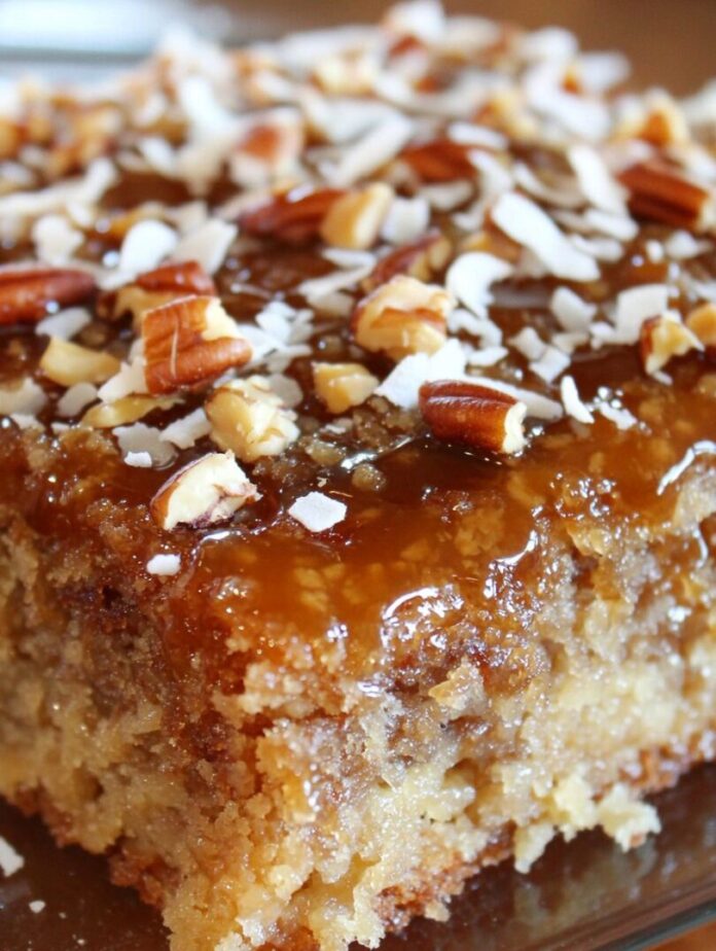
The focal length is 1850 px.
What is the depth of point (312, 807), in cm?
18.3
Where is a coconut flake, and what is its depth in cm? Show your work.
Pixel: (542, 238)
Edges: (497, 200), (593, 280)
Apparent size = sqrt((593 - 497)^2 + (280 - 200)^2) = 125 px
Real size: about 1.5 cm
Depth = focal length * real size / apparent size = 1850 * 1.5 / 125 = 22.2 cm
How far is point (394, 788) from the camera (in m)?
0.193
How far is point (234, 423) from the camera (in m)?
0.196
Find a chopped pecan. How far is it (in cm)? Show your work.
Pixel: (156, 289)
Edges: (98, 309), (207, 274)
Apparent size = sqrt((207 - 98)^2 + (309 - 274)^2) = 114 px
Real size: about 1.4 cm
Depth = focal length * real size / apparent size = 1850 * 1.4 / 114 = 22.7 cm
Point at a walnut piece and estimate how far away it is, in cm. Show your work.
Pixel: (203, 493)
Edges: (151, 513), (246, 476)
Apparent size = sqrt((246 - 151)^2 + (513 - 476)^2) = 102 px
Real size: about 1.0 cm
Depth = focal length * real size / apparent size = 1850 * 1.0 / 102 = 18.1 cm
